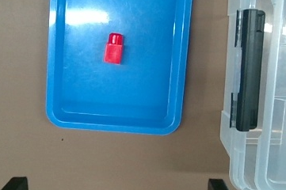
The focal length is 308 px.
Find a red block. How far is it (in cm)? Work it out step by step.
Position in the image: (115, 48)
Edge pixels: (112, 63), (117, 33)
Span in pixels = sqrt((117 - 112)^2 + (63 - 33)^2) = 30 px
True span: about 5.8 cm
Distance from the camera = focal length * true span / span in pixels = 308 * 5.8 / 30 = 59.5 cm
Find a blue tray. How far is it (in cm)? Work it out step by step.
Position in the image: (59, 46)
Edge pixels: (48, 38), (188, 49)
Span in pixels = sqrt((188 - 48)^2 + (49 - 38)^2) = 140 px
True span: about 26.8 cm
Distance from the camera = focal length * true span / span in pixels = 308 * 26.8 / 140 = 59.0 cm
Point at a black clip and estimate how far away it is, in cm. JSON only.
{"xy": [247, 69], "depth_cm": 44.3}
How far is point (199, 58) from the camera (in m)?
0.62
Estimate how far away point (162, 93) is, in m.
0.62
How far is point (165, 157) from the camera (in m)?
0.64
